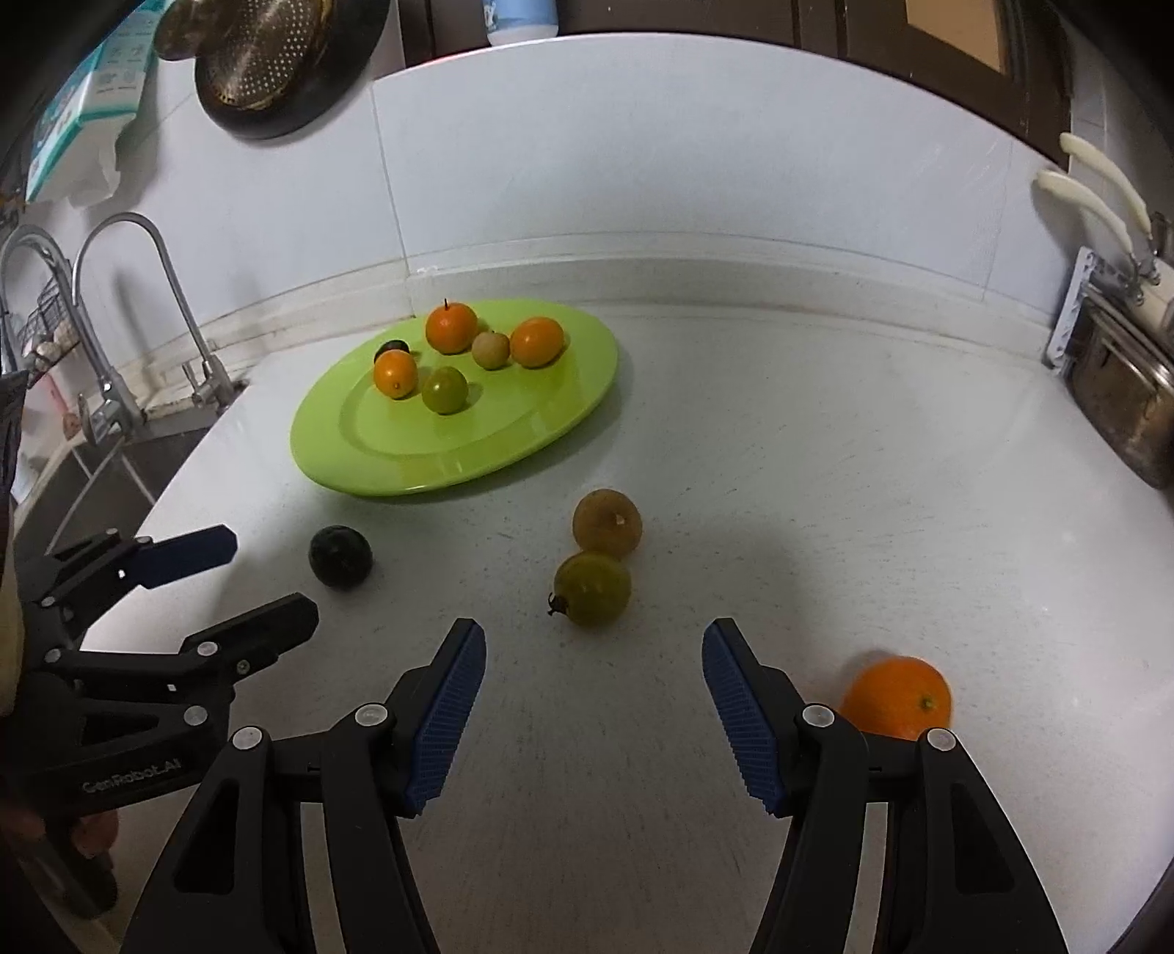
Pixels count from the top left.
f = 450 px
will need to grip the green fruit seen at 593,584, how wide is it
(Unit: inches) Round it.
1 inch
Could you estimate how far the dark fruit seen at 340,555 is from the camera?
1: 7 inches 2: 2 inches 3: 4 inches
1
